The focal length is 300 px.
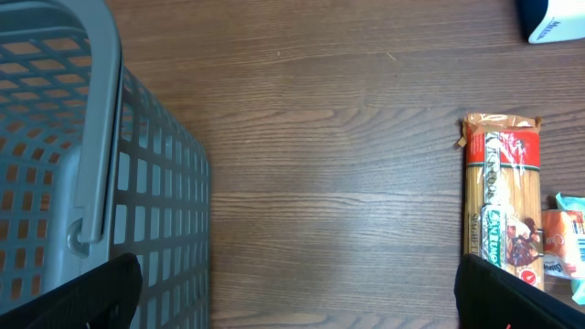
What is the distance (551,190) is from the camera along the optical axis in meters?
0.39

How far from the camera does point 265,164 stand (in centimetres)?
44.2

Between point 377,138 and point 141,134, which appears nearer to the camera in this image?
point 141,134

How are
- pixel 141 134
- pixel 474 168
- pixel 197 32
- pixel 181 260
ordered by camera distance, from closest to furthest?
1. pixel 141 134
2. pixel 181 260
3. pixel 474 168
4. pixel 197 32

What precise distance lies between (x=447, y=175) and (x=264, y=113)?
27.7cm

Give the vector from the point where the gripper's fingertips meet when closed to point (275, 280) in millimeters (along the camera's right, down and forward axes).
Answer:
(-25, 125, 317)

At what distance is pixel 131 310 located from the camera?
0.284 feet

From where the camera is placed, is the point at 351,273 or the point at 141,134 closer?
the point at 141,134

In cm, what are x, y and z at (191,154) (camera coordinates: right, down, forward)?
(-12.5, -1.3, 36.3)

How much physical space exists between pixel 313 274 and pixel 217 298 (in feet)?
0.46

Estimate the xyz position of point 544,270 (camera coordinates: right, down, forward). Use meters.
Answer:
(0.307, 0.128, 0.360)

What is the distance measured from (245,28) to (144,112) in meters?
0.30

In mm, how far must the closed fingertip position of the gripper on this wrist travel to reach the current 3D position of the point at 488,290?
55

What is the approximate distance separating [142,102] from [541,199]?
48.3 cm

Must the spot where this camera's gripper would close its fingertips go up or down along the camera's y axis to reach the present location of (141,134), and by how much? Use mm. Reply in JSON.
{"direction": "up", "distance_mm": 61}

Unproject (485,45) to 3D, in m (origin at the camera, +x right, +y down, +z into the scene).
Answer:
(0.283, -0.177, 0.433)

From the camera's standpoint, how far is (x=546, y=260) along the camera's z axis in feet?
1.16

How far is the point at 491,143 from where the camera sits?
37.9 centimetres

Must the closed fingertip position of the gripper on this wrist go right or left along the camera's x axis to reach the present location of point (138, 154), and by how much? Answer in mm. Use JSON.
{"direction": "left", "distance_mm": 122}

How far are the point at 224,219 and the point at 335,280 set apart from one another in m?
0.18

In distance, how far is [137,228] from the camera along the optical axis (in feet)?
0.74

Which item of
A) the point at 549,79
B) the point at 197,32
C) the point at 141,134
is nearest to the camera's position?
the point at 141,134

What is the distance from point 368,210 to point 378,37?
26.4cm

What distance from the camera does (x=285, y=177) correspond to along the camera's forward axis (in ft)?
1.43

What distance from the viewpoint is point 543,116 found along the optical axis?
0.41 metres

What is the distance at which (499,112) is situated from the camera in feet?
1.36

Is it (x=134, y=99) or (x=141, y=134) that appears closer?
(x=134, y=99)
